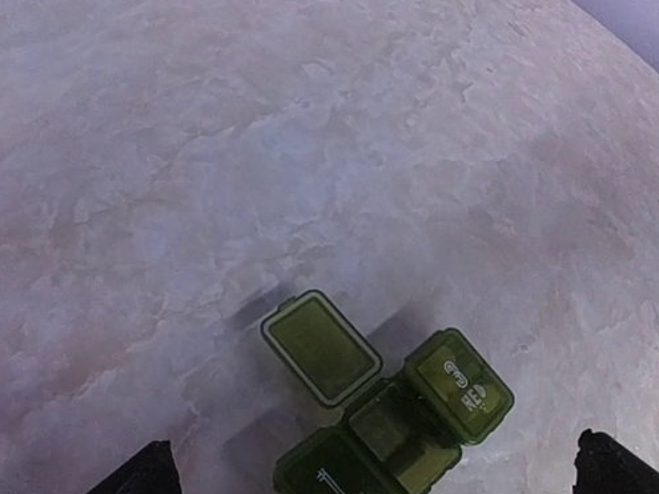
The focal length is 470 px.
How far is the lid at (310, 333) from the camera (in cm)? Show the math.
Real span ≈ 4.1 cm
Endpoints: (284, 304), (358, 389)
Span in pixels = √((358 - 284)² + (389 - 304)²) = 113 px
Distance from the camera = focal length · real span / span in pixels = 470 · 4.1 / 113 = 17.1 cm
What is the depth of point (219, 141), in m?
0.22
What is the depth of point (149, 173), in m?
0.20
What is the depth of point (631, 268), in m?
0.26
